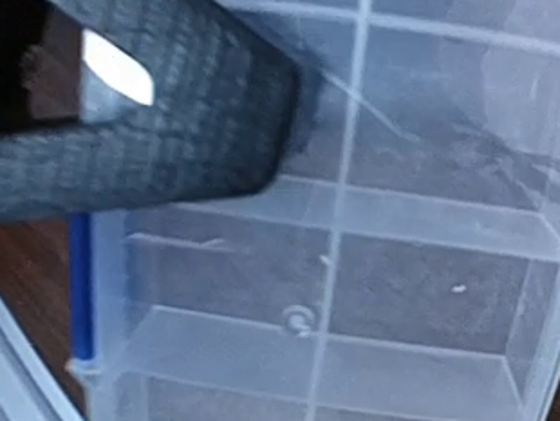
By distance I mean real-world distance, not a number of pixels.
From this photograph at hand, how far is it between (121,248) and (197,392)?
0.074 feet

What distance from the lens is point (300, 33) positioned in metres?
0.068

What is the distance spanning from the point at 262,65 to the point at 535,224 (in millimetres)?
37

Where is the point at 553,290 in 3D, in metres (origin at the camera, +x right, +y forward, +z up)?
(0.034, 0.070, -0.010)

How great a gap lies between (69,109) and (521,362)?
1.051 ft

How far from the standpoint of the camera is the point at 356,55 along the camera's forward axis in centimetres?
6.7

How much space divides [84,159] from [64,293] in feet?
0.859

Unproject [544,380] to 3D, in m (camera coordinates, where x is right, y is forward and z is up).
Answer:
(0.035, 0.074, -0.022)

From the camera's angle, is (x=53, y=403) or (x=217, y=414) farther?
(x=53, y=403)

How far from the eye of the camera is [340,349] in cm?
7.7

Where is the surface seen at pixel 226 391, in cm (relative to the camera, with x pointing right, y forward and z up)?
(-0.7, 8.1, -2.5)

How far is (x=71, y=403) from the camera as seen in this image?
28.1 centimetres

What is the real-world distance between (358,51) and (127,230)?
0.036 meters

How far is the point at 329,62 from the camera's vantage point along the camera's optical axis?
0.068 meters

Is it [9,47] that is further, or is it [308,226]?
[9,47]

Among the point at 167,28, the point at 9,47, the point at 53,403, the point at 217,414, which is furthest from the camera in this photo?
the point at 53,403

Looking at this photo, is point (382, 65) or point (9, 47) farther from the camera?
point (9, 47)

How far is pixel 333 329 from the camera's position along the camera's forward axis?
3.03 inches

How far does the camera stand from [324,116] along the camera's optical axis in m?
0.070

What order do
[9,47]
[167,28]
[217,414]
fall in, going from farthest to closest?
[9,47] → [217,414] → [167,28]

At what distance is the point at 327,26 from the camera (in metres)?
0.067

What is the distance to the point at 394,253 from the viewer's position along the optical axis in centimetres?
7.3

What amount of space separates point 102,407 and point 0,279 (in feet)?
0.921
